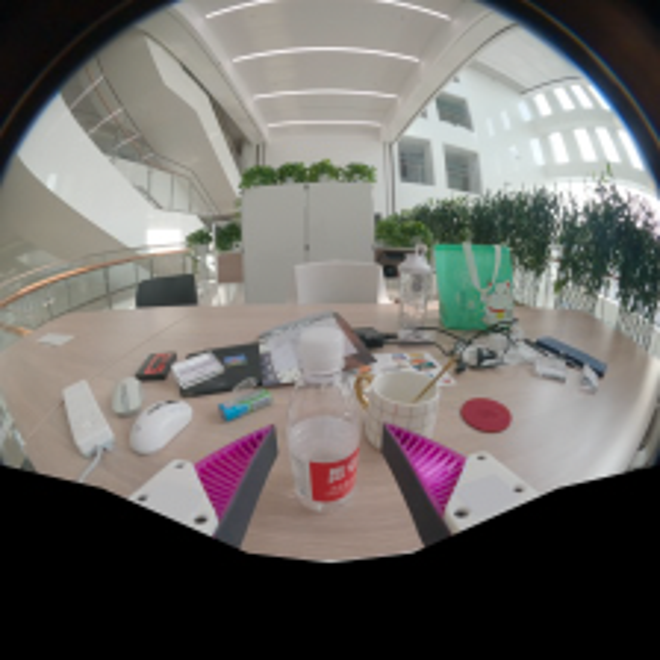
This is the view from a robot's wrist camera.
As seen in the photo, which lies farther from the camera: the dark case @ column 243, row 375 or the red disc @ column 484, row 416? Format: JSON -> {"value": "dark case"}
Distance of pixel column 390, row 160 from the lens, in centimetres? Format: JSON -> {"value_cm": 586.7}
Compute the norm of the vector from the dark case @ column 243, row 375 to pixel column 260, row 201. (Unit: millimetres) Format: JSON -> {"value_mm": 2839}
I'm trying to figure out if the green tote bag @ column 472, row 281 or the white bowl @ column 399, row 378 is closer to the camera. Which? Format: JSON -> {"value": "white bowl"}
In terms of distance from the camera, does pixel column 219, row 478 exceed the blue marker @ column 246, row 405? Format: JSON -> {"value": false}
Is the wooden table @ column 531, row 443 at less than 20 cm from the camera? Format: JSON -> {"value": false}
